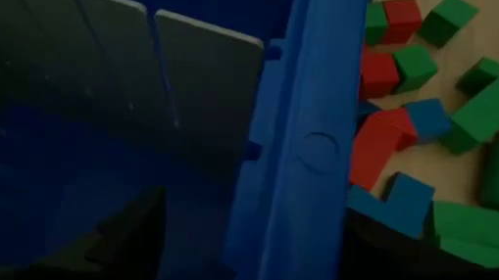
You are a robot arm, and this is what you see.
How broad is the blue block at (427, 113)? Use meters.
0.028 m

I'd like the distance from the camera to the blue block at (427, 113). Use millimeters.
258 mm

